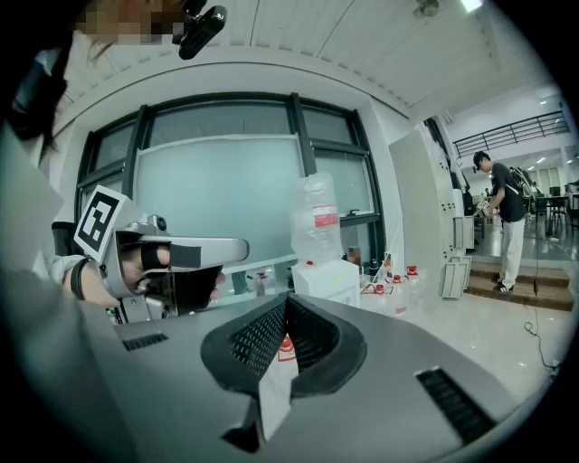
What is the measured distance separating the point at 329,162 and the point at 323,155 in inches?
4.00

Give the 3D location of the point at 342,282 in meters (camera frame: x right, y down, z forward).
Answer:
(0.265, 0.269, 0.621)

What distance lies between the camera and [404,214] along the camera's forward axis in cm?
115.4

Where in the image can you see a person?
(502, 212)

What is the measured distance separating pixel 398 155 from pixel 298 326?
68.06 inches

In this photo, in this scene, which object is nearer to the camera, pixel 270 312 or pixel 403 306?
pixel 270 312

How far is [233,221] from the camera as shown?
1.102m

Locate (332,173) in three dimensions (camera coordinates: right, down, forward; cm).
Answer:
(46.1, -58.0, 134.2)

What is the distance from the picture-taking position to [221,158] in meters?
1.061

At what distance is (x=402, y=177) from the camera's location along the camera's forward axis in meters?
1.115

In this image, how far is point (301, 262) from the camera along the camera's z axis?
0.718m

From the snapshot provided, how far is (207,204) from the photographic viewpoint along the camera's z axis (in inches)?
40.82

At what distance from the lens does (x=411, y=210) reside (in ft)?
3.543

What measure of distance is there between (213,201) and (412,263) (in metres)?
1.993

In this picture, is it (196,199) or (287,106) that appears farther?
(287,106)

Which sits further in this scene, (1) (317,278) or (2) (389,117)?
(2) (389,117)

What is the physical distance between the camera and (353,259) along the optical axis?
1687mm

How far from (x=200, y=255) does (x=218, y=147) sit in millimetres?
1320
